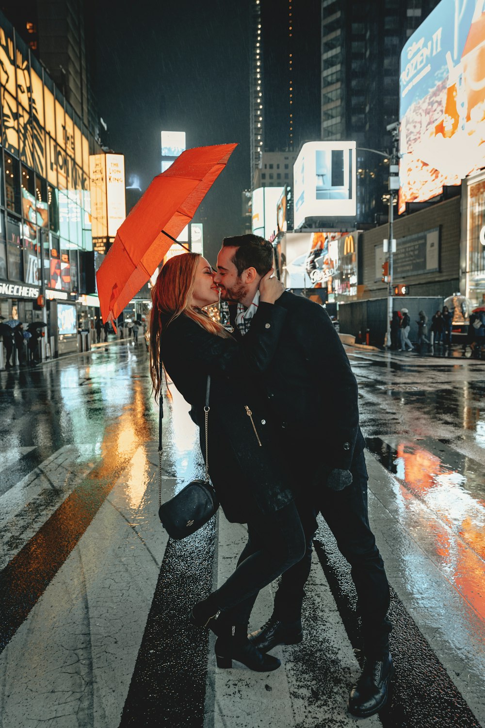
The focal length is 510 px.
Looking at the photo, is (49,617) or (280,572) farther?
(49,617)

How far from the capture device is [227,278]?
2434mm

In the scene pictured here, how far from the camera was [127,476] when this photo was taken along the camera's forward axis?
588 centimetres

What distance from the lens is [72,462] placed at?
6.55m

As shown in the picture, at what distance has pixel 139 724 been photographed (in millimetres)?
2125

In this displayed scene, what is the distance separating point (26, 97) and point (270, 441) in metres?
31.1

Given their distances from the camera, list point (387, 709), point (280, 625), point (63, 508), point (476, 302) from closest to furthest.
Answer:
point (387, 709) < point (280, 625) < point (63, 508) < point (476, 302)

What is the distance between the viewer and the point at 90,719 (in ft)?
7.12

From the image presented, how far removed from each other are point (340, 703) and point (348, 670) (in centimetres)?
23

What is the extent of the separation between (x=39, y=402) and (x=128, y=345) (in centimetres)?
2940

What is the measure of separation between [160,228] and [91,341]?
4249 cm

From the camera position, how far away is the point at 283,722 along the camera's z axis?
2.13 m

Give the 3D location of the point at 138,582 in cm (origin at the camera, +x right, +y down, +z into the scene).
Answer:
(-68, 144, 338)

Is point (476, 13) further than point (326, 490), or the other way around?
point (476, 13)

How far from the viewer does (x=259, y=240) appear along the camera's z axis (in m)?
2.43

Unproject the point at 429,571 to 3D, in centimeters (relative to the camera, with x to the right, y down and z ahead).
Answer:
(126, 140, 347)

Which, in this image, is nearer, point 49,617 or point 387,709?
point 387,709

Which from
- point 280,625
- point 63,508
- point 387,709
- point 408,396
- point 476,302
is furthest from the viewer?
point 476,302

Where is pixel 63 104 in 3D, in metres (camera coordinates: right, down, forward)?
(-12.15, -17.61, 34.91)

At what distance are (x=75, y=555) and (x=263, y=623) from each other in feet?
5.50

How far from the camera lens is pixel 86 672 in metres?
2.48

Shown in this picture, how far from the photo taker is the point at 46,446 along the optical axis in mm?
7434

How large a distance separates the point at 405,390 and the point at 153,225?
10683 mm
